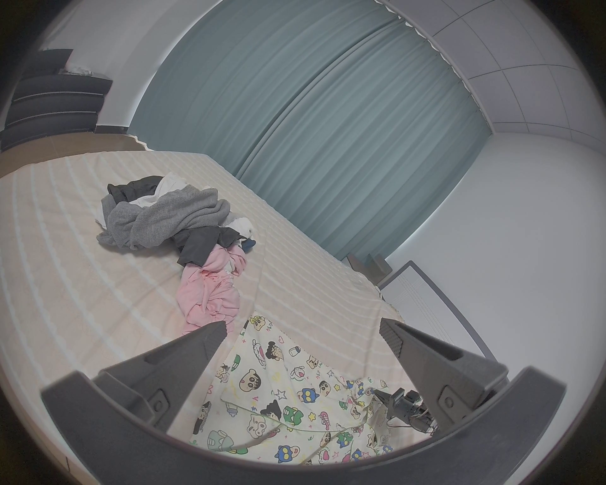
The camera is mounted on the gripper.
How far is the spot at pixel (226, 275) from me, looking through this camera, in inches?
15.0in.
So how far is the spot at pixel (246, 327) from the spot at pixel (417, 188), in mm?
1810mm.
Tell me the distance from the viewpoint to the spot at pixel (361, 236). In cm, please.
162.9cm.
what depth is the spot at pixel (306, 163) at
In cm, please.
131.5cm.
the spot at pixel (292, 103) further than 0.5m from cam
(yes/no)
Yes.
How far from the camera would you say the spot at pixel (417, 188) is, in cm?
138.3cm.
